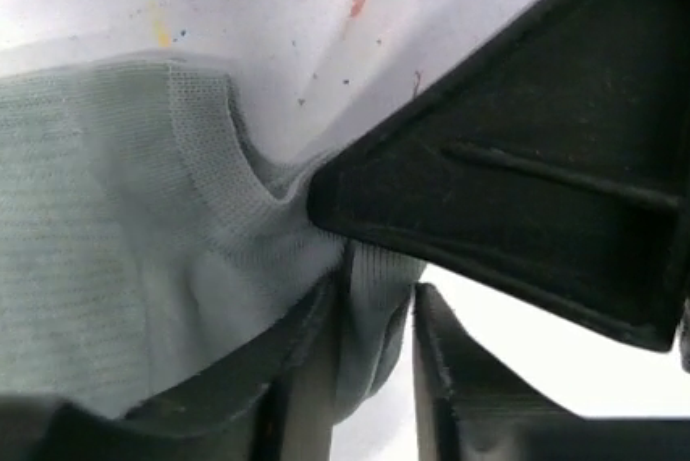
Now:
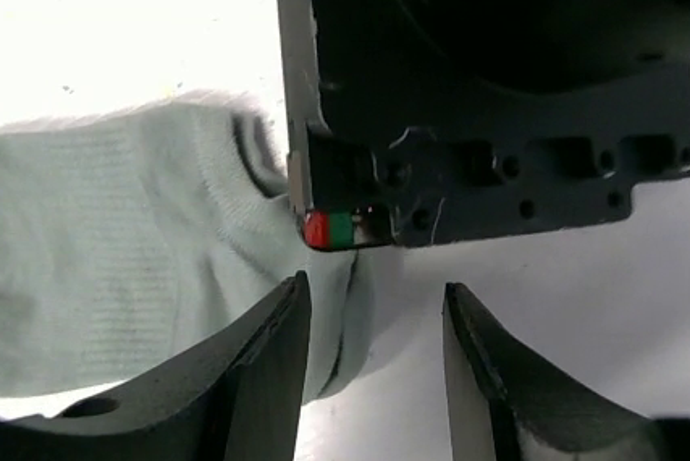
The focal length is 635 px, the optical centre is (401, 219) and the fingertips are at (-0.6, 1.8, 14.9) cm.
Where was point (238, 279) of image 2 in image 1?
[236, 299]
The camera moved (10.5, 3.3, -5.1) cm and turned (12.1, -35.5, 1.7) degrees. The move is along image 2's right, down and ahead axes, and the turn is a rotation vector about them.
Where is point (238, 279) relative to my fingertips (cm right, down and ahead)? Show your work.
Same point in image 1: (236, 299)
Lens distortion: small
Without the rotation = (236, 299) rotated by (-12.1, 35.5, -1.7) degrees = (653, 451)
Disparity in x = 653 - 238 = 415 px
Pixels from centre = 653 - 401 = 252 px
Depth = (focal length * move right - pixels from centre * move ahead) / disparity = (635 * 10.5 - 252 * (-5.1)) / 415 = (6667.5 - (-1285.2)) / 415 = 7952.7 / 415 = 19.2 cm
Right of the camera = (x - centre x) * depth / focal length = (238 - 401) * 19.2 / 635 = -4.9 cm
Down from the camera = (y - centre y) * depth / focal length = (279 - 219) * 19.2 / 635 = 1.8 cm
Offset = (right, down, depth) - fingertips = (-4.9, 1.8, 19.2) - (-0.6, 1.8, 14.9) = (-4.3, 0.0, 4.3) cm
Would closing now pinch that exact spot? no
